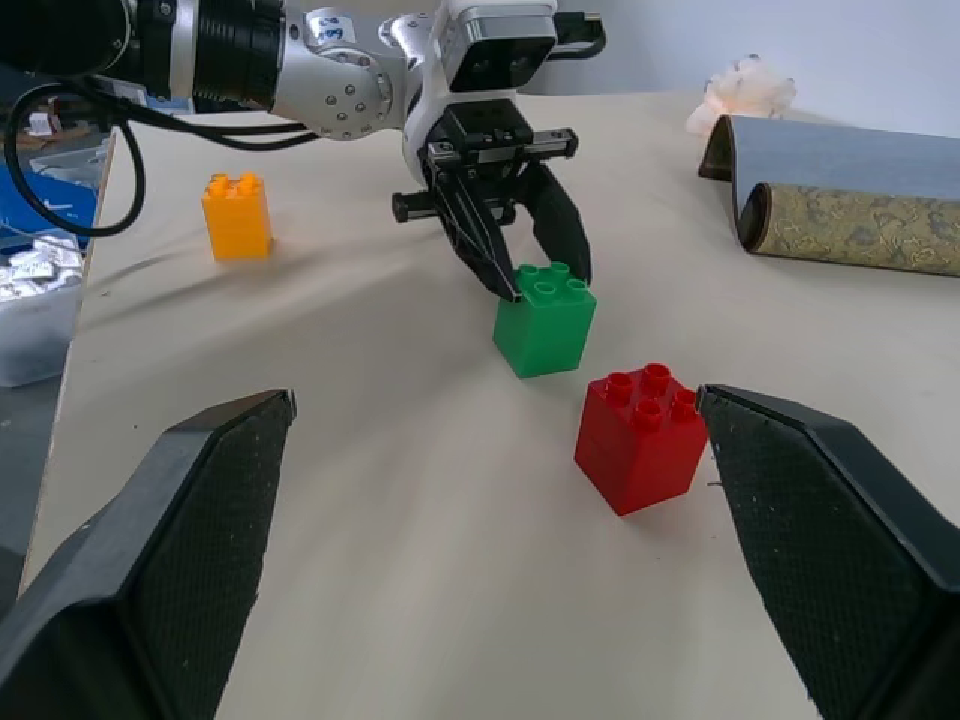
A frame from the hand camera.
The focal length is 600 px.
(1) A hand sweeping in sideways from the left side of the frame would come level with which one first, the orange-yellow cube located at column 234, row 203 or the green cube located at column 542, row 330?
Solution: The orange-yellow cube
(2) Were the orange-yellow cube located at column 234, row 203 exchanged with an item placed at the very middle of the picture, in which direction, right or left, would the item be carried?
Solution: Left
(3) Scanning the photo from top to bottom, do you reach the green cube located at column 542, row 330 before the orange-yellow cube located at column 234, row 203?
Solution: No
